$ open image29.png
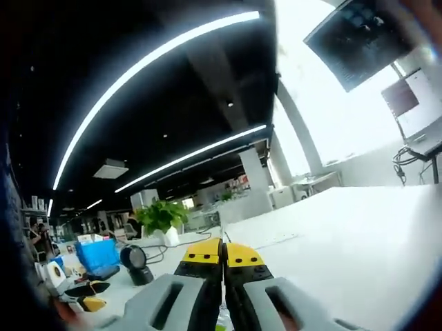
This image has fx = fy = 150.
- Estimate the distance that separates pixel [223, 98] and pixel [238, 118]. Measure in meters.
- Approx. 0.83 metres.
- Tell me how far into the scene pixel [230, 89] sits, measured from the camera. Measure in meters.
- Approx. 2.40 metres.
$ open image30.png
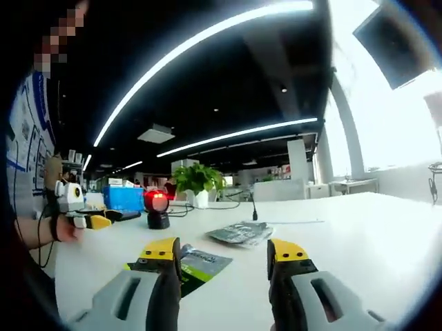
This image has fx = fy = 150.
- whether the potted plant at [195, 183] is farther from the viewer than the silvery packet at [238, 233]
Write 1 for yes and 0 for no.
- 1
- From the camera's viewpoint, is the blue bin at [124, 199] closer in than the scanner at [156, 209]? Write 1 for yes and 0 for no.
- 0
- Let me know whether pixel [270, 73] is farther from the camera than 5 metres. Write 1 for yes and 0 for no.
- 0
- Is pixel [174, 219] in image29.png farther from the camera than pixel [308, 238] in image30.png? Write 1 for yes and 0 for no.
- 1
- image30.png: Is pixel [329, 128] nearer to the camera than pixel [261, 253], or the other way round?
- Pixel [261, 253].
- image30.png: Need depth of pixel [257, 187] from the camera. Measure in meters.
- Approx. 1.23 metres.
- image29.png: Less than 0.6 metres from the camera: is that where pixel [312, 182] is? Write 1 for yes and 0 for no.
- 0
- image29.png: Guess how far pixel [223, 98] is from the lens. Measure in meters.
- Approx. 2.57 metres.
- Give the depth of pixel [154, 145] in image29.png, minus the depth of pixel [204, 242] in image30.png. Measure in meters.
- 2.87 metres.
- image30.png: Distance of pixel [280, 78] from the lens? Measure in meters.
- Approx. 2.16 metres.
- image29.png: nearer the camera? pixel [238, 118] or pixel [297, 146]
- Pixel [297, 146].
